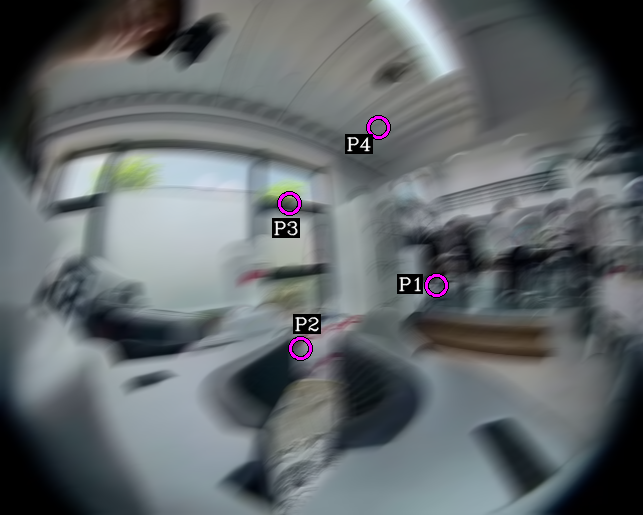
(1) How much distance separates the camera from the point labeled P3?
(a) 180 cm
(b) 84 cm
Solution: (a) 180 cm
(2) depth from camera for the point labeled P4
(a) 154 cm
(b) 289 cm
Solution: (a) 154 cm
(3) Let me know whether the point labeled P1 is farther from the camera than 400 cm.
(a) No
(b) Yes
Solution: (a) No
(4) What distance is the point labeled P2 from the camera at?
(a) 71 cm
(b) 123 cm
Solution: (b) 123 cm
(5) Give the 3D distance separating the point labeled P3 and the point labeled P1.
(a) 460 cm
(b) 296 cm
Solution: (b) 296 cm
